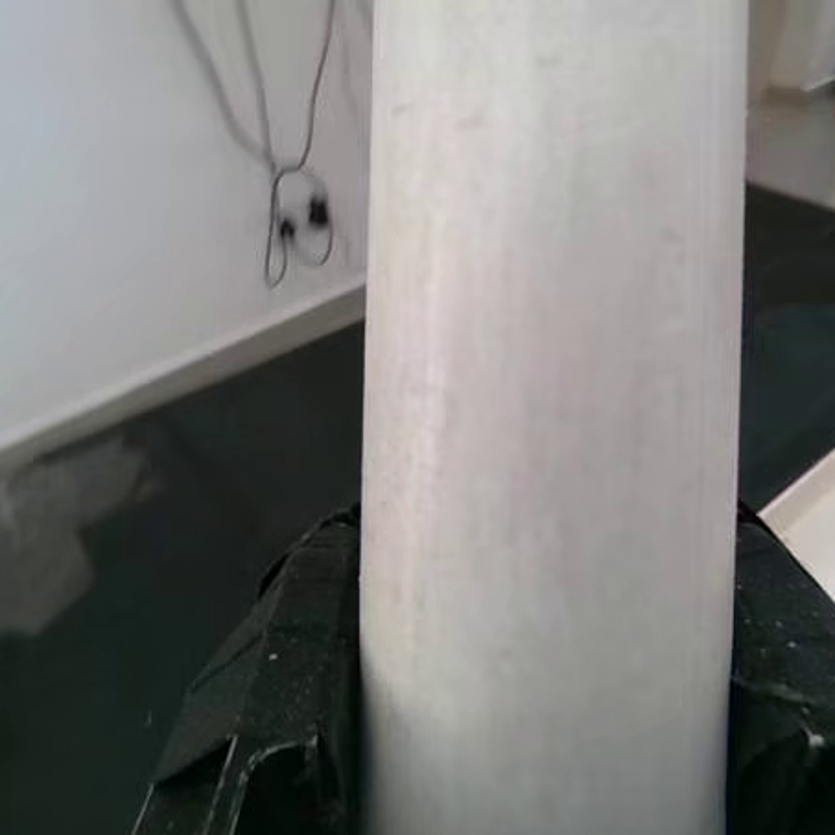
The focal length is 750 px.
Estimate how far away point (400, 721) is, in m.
0.064
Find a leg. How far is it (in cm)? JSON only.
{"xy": [548, 424], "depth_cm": 5.9}
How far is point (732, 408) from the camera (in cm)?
6.6
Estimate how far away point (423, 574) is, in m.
0.063
